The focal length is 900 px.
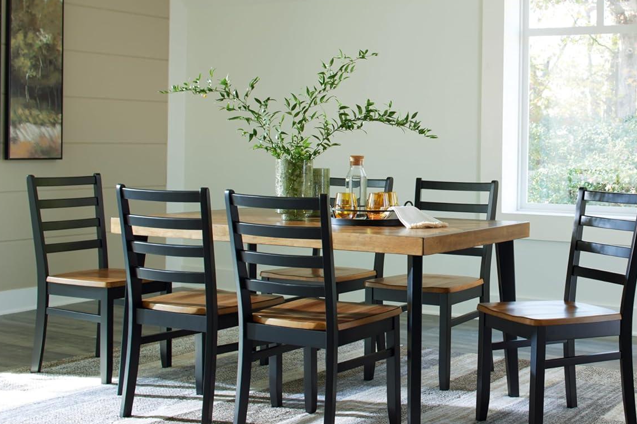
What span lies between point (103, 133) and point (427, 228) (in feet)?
11.0

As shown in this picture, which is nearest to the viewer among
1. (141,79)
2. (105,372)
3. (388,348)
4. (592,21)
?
(388,348)

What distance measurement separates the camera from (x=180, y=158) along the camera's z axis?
6.67 meters

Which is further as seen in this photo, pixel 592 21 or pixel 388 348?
pixel 592 21

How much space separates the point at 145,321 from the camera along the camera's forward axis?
3373 mm

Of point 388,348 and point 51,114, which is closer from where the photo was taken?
point 388,348

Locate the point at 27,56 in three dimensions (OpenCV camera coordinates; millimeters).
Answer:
(-1791, -958, 5529)

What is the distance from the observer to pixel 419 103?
18.7ft

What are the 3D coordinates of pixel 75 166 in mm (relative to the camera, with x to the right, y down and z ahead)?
(-1594, -298, 5910)

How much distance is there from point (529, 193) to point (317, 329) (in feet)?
9.70

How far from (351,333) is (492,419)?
0.76m

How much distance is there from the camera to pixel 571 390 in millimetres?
3566

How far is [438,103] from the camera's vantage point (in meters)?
5.65

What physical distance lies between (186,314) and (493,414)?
4.04 feet

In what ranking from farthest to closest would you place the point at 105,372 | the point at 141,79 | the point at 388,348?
1. the point at 141,79
2. the point at 105,372
3. the point at 388,348

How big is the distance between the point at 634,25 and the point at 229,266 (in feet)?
10.4

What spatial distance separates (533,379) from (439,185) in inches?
56.7

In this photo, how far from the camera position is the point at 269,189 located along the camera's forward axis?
634 cm

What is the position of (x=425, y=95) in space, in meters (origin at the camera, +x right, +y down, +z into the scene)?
(0.68, -0.74, 5.69)

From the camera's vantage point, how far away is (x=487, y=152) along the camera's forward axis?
5464 millimetres

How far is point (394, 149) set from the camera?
584 centimetres

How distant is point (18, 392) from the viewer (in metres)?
3.74

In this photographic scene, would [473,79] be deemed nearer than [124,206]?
No
